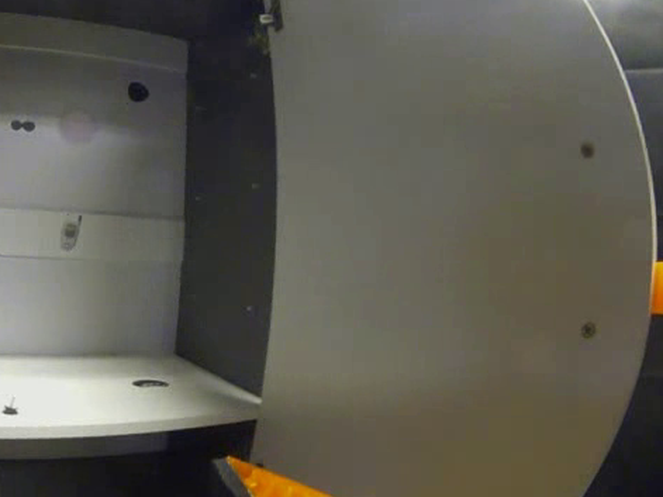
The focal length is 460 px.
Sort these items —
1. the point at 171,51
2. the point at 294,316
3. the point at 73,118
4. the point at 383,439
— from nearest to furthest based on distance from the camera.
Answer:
1. the point at 383,439
2. the point at 294,316
3. the point at 73,118
4. the point at 171,51

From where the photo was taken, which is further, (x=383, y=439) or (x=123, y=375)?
(x=123, y=375)

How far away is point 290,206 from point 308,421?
9.17 inches

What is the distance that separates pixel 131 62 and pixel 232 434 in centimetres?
63.3

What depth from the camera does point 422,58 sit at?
33.2 cm

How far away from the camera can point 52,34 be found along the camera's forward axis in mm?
518

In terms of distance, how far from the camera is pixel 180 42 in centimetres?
66.6

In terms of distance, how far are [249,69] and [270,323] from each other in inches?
13.07

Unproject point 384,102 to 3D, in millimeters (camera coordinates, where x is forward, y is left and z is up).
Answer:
(362, -55, 132)

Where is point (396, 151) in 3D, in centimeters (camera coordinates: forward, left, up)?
(35.7, -5.7, 8.4)

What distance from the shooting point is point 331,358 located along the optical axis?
391 mm

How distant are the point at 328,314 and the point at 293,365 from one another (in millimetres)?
72

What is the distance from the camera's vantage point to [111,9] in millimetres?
490

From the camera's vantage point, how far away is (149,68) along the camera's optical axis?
2.062ft

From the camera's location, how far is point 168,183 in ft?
2.111

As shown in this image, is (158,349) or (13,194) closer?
(13,194)

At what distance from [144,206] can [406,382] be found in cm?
47.4

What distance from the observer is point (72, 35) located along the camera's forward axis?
540mm

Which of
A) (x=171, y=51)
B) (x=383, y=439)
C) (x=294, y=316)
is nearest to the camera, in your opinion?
(x=383, y=439)

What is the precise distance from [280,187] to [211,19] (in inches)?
12.52

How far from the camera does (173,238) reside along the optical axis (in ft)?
2.127

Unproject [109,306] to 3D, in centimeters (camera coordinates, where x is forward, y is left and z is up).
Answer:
(57.6, 31.1, -9.6)

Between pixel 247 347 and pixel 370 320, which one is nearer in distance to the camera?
pixel 370 320
